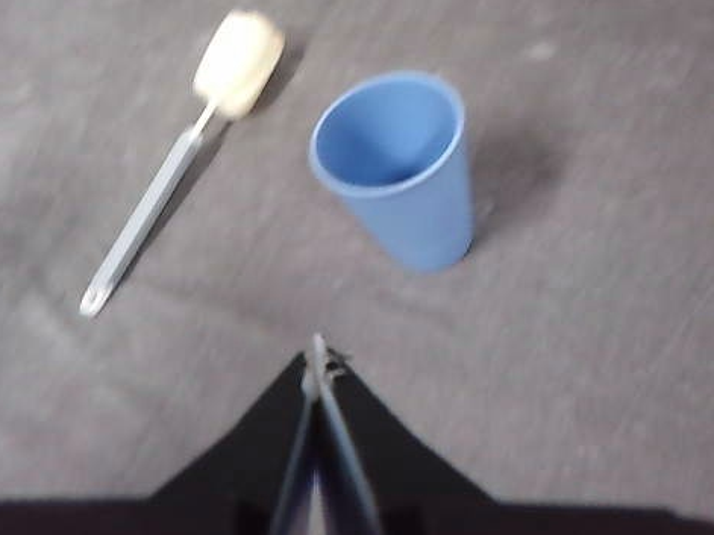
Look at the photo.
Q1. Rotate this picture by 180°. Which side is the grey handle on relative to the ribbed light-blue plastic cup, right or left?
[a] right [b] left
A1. [a] right

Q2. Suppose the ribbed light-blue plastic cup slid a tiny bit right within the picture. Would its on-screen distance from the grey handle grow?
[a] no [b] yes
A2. [b] yes

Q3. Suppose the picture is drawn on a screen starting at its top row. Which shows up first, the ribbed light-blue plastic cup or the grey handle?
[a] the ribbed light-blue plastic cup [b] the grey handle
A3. [a] the ribbed light-blue plastic cup

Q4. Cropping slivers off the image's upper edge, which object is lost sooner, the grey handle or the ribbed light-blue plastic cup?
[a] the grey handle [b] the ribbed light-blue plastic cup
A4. [b] the ribbed light-blue plastic cup

